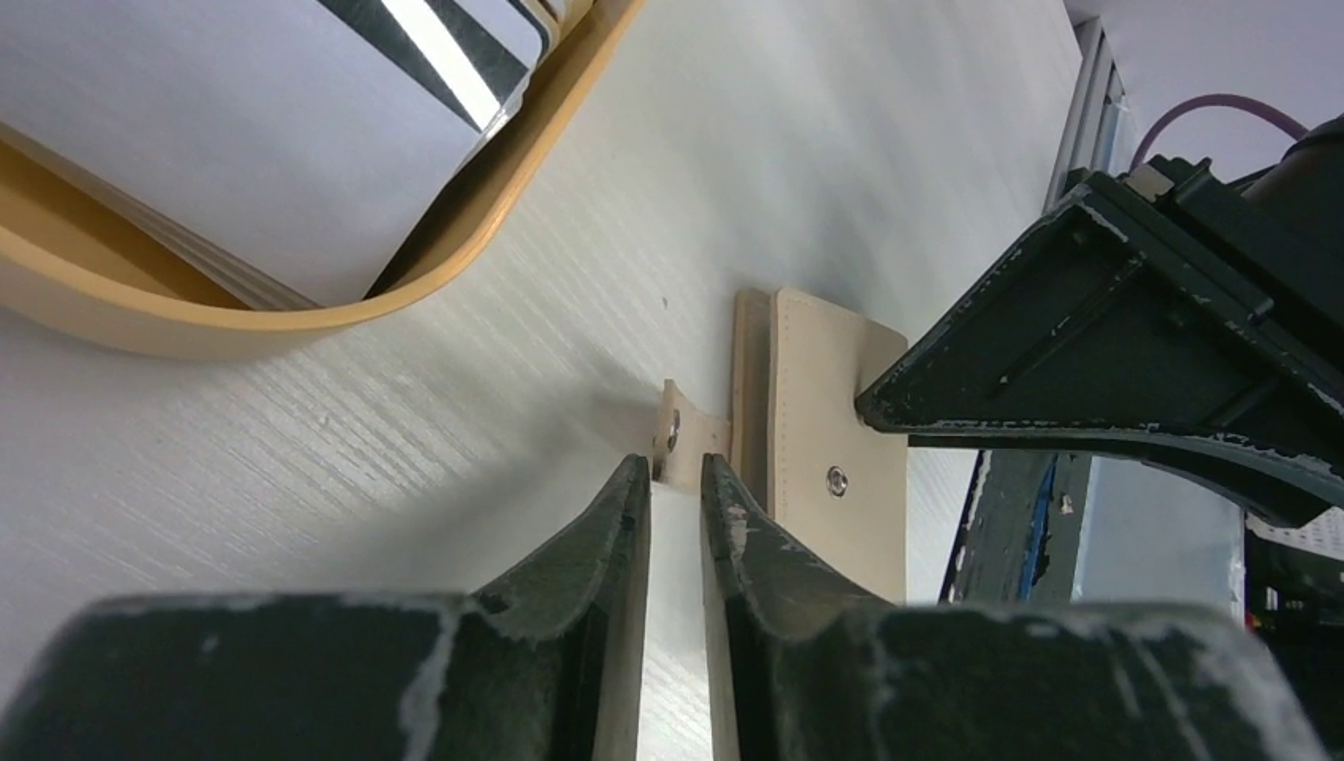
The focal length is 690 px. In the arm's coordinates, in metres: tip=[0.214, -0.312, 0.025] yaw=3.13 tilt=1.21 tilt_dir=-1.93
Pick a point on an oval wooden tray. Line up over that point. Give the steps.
Oval wooden tray: at (95, 281)
Spot straight below the gripper: (616, 473)
Offset right in the image ≈ -0.099 m
Offset up in the image ≈ 0.014 m
Image right, in the arm's axes = (cos(yaw), sin(yaw)) = (cos(3.13), sin(3.13)) = (-1.000, 0.012)
Image up, in the arm's axes = (-sin(yaw), cos(yaw)) = (-0.012, -1.000)
Move = offset right · image right + offset up · image up = -0.099 · (-1.000, 0.012) + 0.014 · (-0.012, -1.000) = (0.099, -0.015) m
Target = tip + move = (0.214, -0.312) + (0.099, -0.015) = (0.313, -0.327) m
Length of the move = √(0.099² + (-0.015)²) = 0.100 m
Lined up before the move (within 0.02 m)? 0.100 ≥ 0.02, so no
